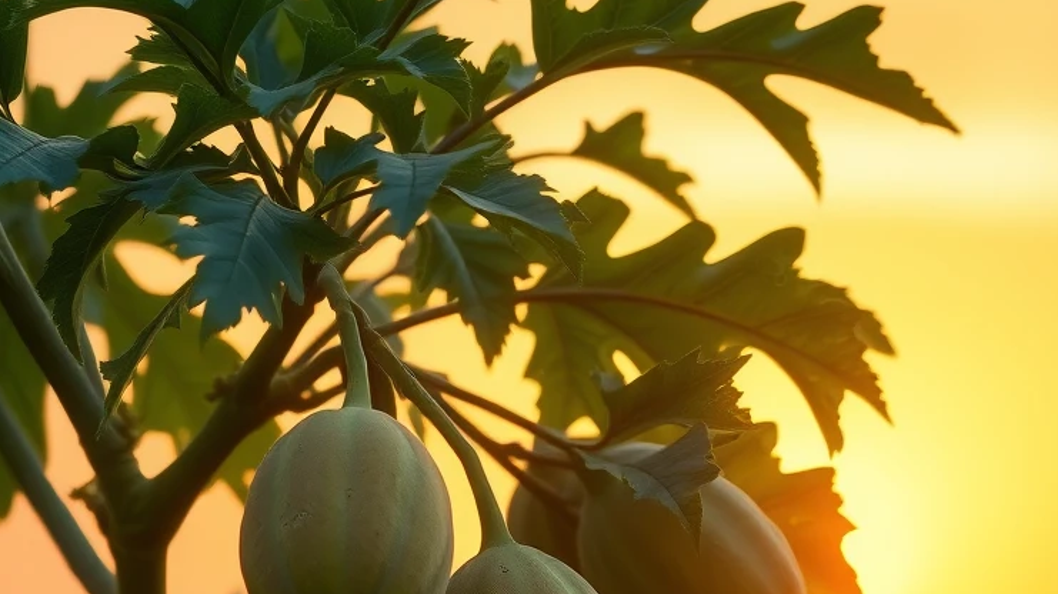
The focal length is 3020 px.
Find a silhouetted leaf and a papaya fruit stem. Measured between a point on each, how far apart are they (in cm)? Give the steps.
Silhouetted leaf: at (718, 50), depth ≈ 139.2 cm
Papaya fruit stem: at (426, 406), depth ≈ 125.6 cm
Offset in the image plane ≈ 21.3 cm
Depth offset = 139.2 - 125.6 = 13.6 cm
Total distance = sqrt(offset in the image plane^2 + depth offset^2) = sqrt(21.3^2 + 13.6^2) = 25.3 cm
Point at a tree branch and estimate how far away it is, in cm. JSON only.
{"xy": [4, 430], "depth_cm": 157.3}
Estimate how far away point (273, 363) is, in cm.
124.2
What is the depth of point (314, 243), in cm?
115.8
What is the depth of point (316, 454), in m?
1.148
